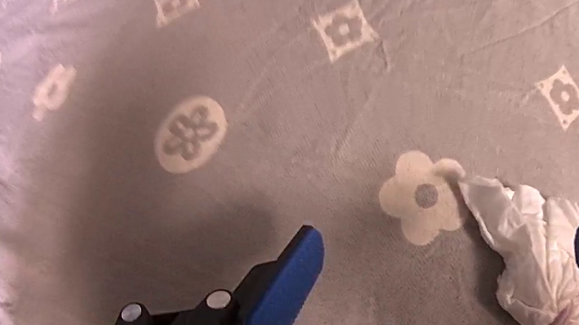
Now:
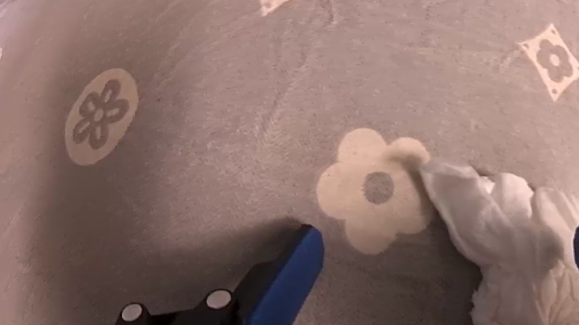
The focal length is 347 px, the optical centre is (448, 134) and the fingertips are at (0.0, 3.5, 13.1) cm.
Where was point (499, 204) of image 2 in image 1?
[518, 206]
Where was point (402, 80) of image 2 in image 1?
[443, 114]
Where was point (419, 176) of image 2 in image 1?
[458, 187]
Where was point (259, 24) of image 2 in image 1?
[328, 68]
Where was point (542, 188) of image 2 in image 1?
[552, 198]
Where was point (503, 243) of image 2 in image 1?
[520, 235]
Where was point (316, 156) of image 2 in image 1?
[379, 170]
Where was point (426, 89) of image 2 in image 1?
[461, 121]
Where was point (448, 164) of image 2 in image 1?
[479, 176]
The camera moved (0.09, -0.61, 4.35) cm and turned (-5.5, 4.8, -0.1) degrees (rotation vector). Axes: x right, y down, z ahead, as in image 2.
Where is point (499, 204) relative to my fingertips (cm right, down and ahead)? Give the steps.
In image 1: (518, 206)
Lens distortion: small
Corrected for the turn = (518, 206) rotated by (5.5, -4.8, 0.1) degrees = (487, 171)
Disparity in y = 171 − 204 = -33 px
Pixels from centre = 171 − 134 = 37 px
Depth = (focal length × move down − pixels from centre × move ahead) / disparity = (347 × (-0.61) − 37 × 4.35) / (-33) = (-211.67 − 160.95) / (-33) = -372.62 / (-33) = 11.3 cm
Right of the camera = (x − centre x) × depth / focal length = (499 − 448) × 11.3 / 347 = 1.7 cm
Down from the camera = (y − centre y) × depth / focal length = (204 − 134) × 11.3 / 347 = 2.3 cm
Offset = (right, down, depth) − fingertips = (1.7, 2.3, 11.3) − (0.0, 3.5, 13.1) = (1.7, -1.2, -1.8) cm
Would the fingertips close on that exact spot? maybe
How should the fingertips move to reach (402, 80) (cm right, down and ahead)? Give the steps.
In image 1: (443, 114)
Lens distortion: small
Corrected for the turn = (443, 114) rotated by (5.5, -4.8, 0.1) degrees = (414, 80)
Disparity in x = 414 − 402 = 12 px
Pixels from centre = 414 − 448 = -34 px
Depth = (focal length × move right − pixels from centre × move ahead) / disparity = (347 × 0.09 − (-34) × 4.35) / 12 = (31.23 − (-147.9)) / 12 = 179.13 / 12 = 14.9 cm
Right of the camera = (x − centre x) × depth / focal length = (402 − 448) × 14.9 / 347 = -2.0 cm
Down from the camera = (y − centre y) × depth / focal length = (80 − 134) × 14.9 / 347 = -2.3 cm
Offset = (right, down, depth) − fingertips = (-2.0, -2.3, 14.9) − (0.0, 3.5, 13.1) = (-2.0, -5.8, 1.8) cm
Would the fingertips close on that exact spot? no
